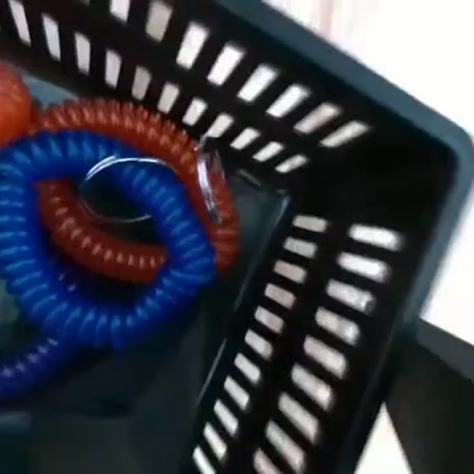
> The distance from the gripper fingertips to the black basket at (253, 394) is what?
About 2.2 centimetres
